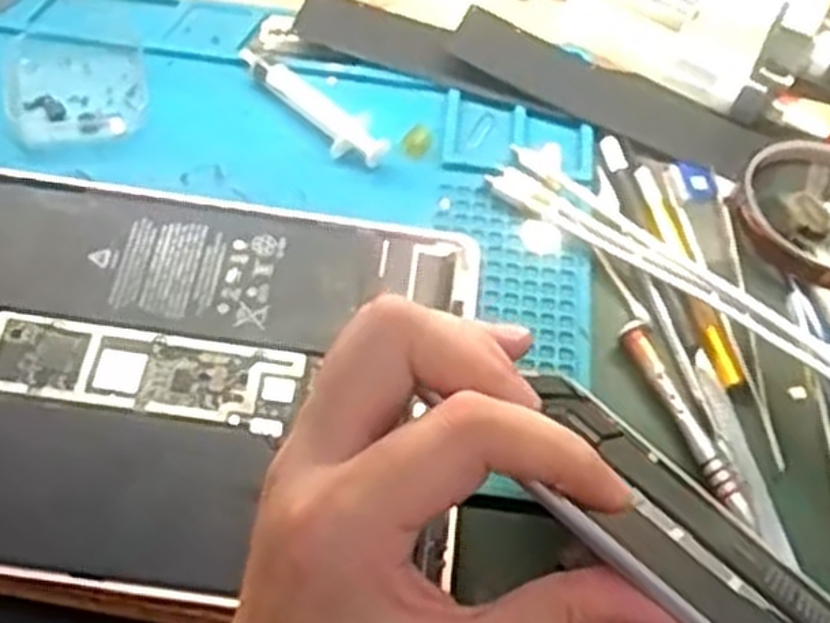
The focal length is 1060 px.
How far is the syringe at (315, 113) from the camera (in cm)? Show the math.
Edges: (246, 48), (373, 168)
Real span: about 8.2 cm
Apparent span = sqrt((373 - 246)^2 + (168 - 48)^2) = 175 px
Depth = focal length * real span / apparent span = 1060 * 8.2 / 175 = 49.7 cm
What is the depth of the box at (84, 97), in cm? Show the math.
Edges: (4, 90), (147, 90)
Real span: about 6.7 cm
Apparent span = 147 - 4 = 143 px
Depth = focal length * real span / apparent span = 1060 * 6.7 / 143 = 49.7 cm
